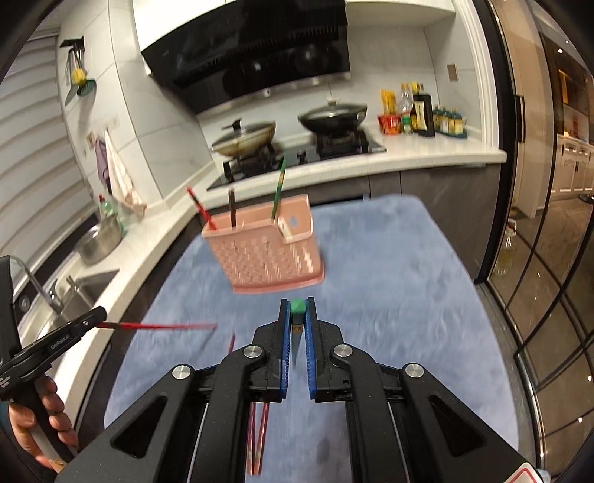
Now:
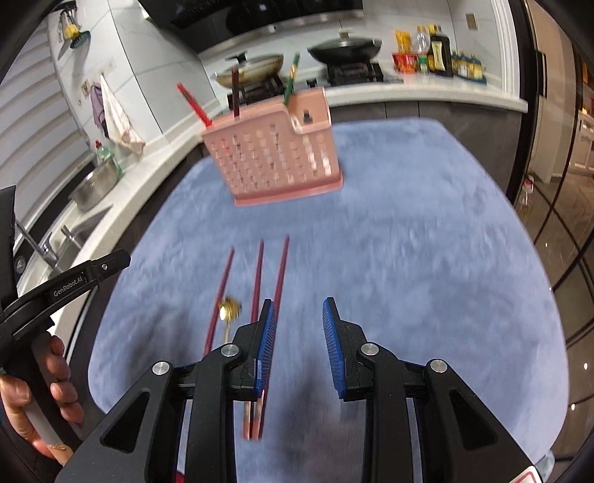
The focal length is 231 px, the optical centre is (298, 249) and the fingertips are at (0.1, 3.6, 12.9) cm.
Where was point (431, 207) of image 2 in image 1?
[397, 297]
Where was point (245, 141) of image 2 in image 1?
[241, 247]
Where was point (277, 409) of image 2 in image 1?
[272, 453]
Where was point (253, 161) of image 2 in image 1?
[249, 262]
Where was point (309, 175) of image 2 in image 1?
[295, 273]
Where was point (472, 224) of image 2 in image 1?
[431, 309]
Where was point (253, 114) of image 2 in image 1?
[247, 227]
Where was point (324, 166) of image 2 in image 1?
[308, 266]
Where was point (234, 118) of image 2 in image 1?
[232, 228]
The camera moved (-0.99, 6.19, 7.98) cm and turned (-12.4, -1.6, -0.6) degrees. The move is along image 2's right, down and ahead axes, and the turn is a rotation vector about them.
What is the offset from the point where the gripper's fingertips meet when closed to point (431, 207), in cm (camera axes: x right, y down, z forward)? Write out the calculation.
Match in image 1: (397, 297)
Lens distortion: too large to triangulate
Depth by eye ≈ 26.9 cm
Right of the camera ≈ 18.0 cm
Down from the camera ≈ -5.7 cm
From the fingertips = (right, down, depth) - fingertips = (18.0, -5.7, 26.9) - (0.1, 3.6, 12.9) = (17.9, -9.3, 14.0) cm
Would the fingertips close on that exact spot? no
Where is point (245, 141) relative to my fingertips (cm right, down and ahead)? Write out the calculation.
Match in image 1: (241, 247)
Lens distortion: too large to triangulate
Depth by eye ≈ 28.7 cm
Right of the camera ≈ -7.3 cm
Down from the camera ≈ -14.9 cm
From the fingertips = (right, down, depth) - fingertips = (-7.3, -14.9, 28.7) - (0.1, 3.6, 12.9) = (-7.4, -18.5, 15.8) cm
Would the fingertips close on that exact spot? no
